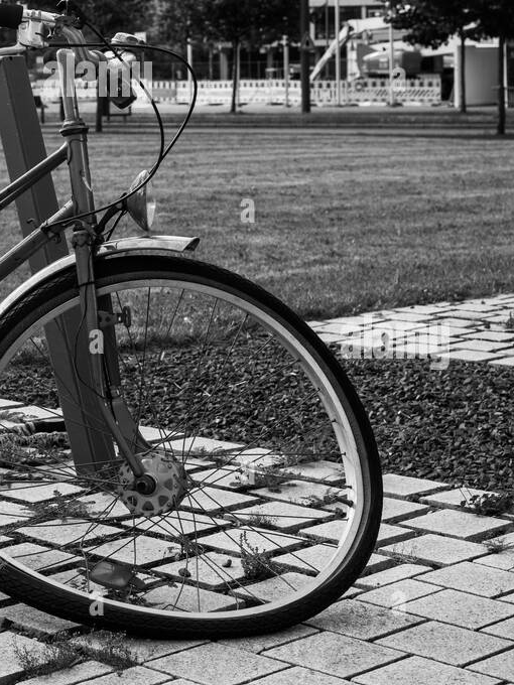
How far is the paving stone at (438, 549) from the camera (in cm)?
391.8
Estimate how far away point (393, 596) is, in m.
3.586
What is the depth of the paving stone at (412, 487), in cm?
451.6
